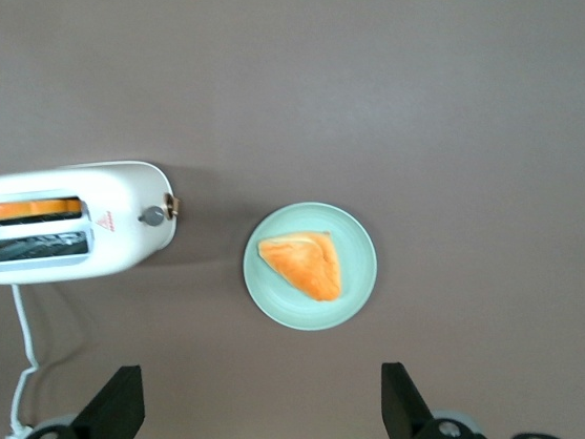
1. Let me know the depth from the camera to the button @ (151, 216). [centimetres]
47.3
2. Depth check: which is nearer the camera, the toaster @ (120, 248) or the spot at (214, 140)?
toaster @ (120, 248)
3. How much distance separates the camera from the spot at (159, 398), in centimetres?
66.5
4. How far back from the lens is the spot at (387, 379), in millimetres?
131
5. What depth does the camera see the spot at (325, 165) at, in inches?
23.9
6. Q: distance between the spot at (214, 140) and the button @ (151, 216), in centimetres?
17.9
